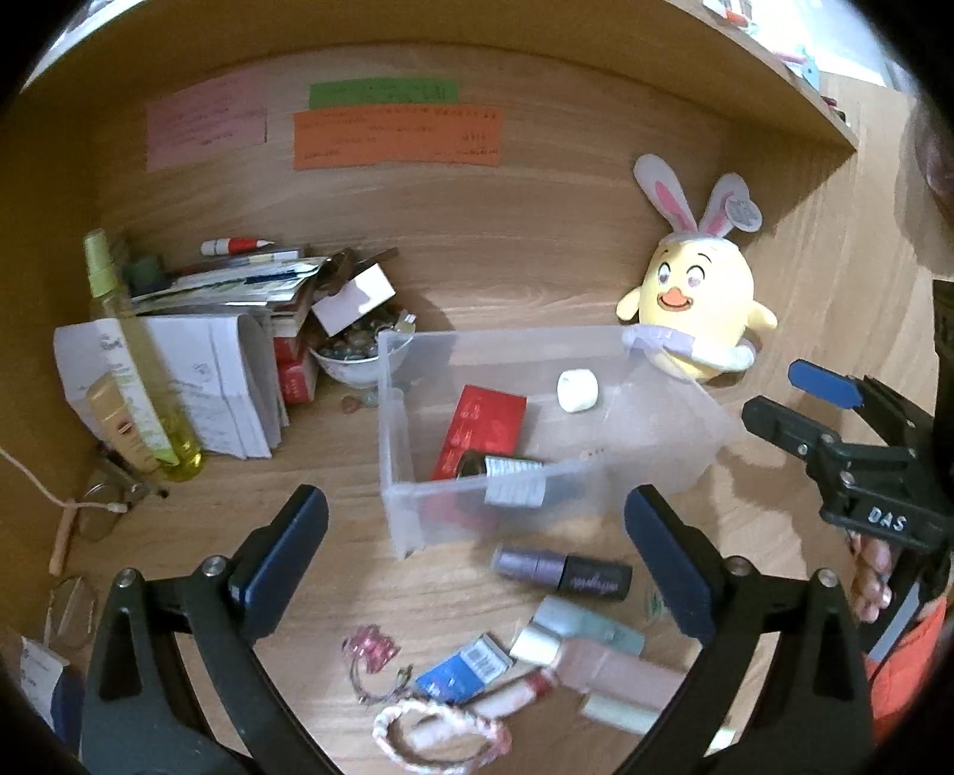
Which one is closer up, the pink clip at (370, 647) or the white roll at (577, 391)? the pink clip
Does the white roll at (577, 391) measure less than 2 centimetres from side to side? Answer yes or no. no
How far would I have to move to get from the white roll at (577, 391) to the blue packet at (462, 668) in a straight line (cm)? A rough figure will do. 25 centimetres
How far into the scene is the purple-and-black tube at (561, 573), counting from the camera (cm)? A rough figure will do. 20 centimetres
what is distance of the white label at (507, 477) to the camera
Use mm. 193 millimetres
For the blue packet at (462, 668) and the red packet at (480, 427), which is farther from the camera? the red packet
